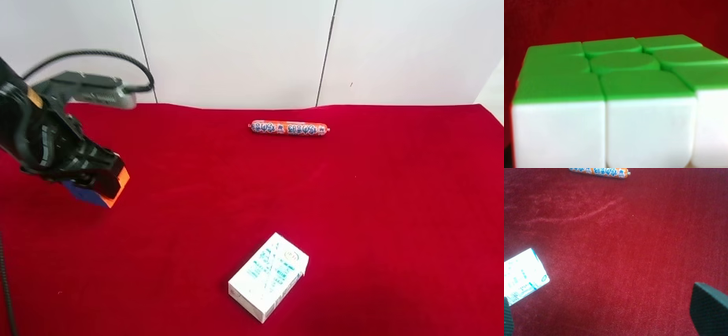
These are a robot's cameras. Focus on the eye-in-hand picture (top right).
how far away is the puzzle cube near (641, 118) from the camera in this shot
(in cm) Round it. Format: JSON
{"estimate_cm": 7}
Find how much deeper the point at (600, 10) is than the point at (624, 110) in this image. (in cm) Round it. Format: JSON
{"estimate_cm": 17}
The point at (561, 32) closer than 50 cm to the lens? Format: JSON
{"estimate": true}
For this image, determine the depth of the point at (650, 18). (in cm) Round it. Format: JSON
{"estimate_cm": 24}
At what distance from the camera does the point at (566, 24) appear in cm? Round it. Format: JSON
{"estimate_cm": 24}
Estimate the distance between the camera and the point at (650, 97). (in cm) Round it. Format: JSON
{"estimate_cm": 7}
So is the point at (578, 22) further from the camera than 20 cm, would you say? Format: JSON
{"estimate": true}
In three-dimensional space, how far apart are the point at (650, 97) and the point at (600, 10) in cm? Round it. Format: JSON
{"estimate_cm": 18}
